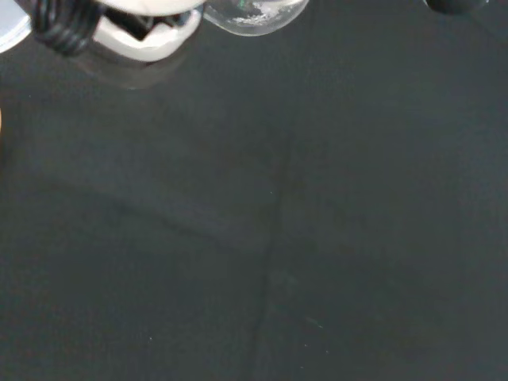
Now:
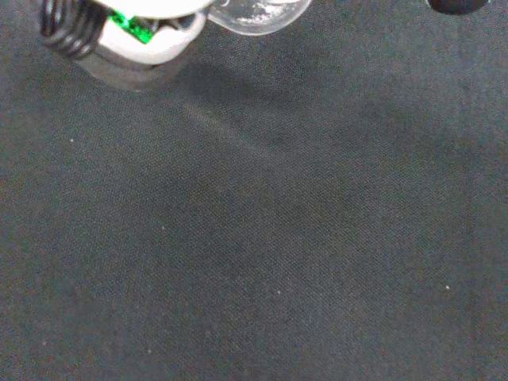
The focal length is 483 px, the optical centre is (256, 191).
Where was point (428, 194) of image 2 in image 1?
[275, 155]
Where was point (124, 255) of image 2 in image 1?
[162, 148]
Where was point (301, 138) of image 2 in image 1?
[232, 121]
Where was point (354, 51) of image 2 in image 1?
[257, 93]
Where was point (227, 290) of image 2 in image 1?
[198, 170]
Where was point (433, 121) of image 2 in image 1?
[282, 129]
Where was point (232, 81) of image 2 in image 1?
[209, 91]
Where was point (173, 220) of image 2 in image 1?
[181, 139]
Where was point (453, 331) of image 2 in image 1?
[274, 205]
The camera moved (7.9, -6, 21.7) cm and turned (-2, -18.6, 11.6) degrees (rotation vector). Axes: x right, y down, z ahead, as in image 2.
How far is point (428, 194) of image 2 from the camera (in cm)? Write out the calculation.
Same point in image 1: (275, 155)
Lens distortion: small
Without the rotation = (275, 155) rotated by (2, 18.6, -11.6) degrees = (429, 115)
Disparity in y = 115 − 194 = -79 px
Pixels from centre = 115 − 191 = -76 px
Depth = (focal length × move down − pixels from centre × move ahead) ÷ disparity = (483 × (-6) − (-76) × 21.7) ÷ (-79) = (-2898 − (-1649.2)) ÷ (-79) = -1248.8 ÷ (-79) = 15.8 cm
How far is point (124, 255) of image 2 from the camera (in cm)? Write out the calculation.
Same point in image 1: (162, 148)
Lens distortion: small
Without the rotation = (162, 148) rotated by (2, 18.6, -11.6) degrees = (311, 135)
Disparity in x = 311 − 124 = 187 px
Pixels from centre = 311 − 256 = 55 px
Depth = (focal length × move right − pixels from centre × move ahead) ÷ disparity = (483 × 7.9 − 55 × 21.7) ÷ 187 = (3815.7 − 1193.5) ÷ 187 = 2622.2 ÷ 187 = 14.0 cm
